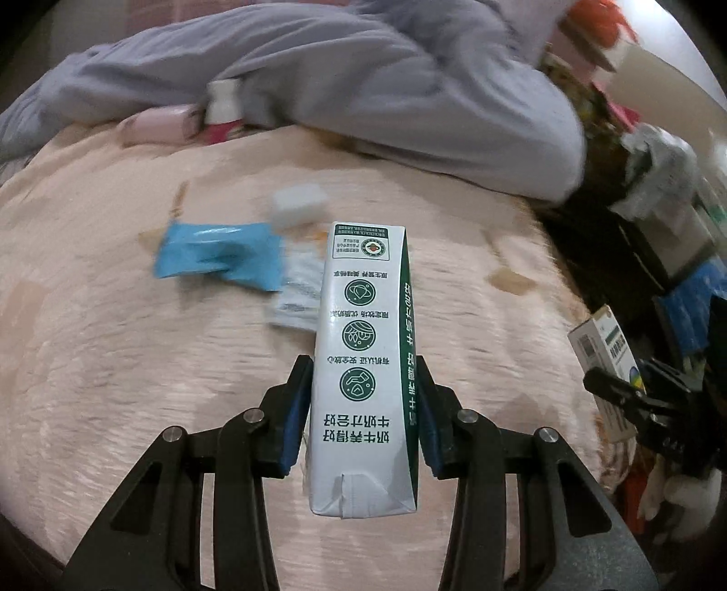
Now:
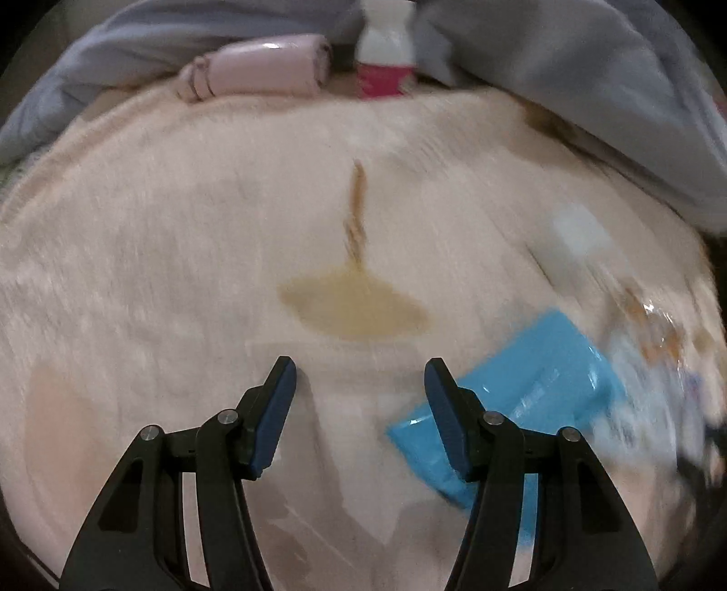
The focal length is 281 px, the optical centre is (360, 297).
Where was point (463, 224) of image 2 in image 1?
[231, 206]
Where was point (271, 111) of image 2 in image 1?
[159, 154]
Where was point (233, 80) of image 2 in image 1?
[145, 134]
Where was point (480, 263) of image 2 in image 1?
[232, 222]
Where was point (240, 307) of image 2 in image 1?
[122, 242]
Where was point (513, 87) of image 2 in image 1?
[302, 121]
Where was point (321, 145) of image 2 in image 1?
[172, 173]
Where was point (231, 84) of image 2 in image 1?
[143, 136]
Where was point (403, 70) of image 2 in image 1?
[232, 124]
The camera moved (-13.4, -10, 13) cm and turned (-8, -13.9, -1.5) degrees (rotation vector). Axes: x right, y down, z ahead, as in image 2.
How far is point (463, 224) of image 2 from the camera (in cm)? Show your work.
Match in image 1: (231, 206)
Lens distortion: too large to triangulate
Depth ≈ 15.7 cm
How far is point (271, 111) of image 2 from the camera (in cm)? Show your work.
Match in image 1: (159, 154)
Lens distortion: too large to triangulate
Depth ≈ 17.9 cm
